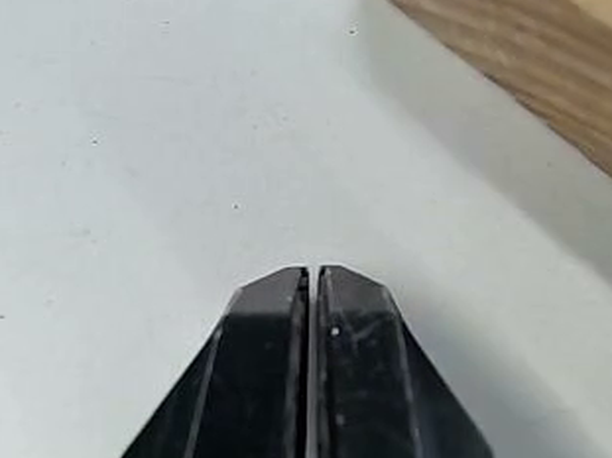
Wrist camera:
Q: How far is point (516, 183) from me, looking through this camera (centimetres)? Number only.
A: 10.4
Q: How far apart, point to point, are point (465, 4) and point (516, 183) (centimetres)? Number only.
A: 3.2
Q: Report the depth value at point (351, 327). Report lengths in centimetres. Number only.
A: 7.3
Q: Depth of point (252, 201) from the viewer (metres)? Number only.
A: 0.109
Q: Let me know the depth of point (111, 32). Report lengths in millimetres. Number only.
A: 125
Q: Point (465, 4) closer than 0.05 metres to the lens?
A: No.
